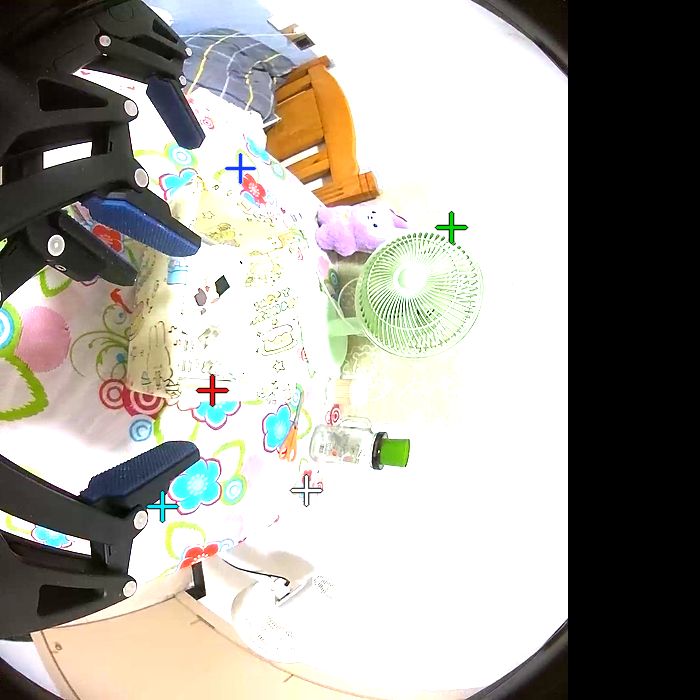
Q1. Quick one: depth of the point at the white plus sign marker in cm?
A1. 47.5

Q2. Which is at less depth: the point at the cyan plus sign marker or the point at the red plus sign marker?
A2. point at the red plus sign marker

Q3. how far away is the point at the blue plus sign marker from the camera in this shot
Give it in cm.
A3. 38.4

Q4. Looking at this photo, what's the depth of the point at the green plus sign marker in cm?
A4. 46.4

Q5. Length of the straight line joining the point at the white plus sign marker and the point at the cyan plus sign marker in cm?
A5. 31.4

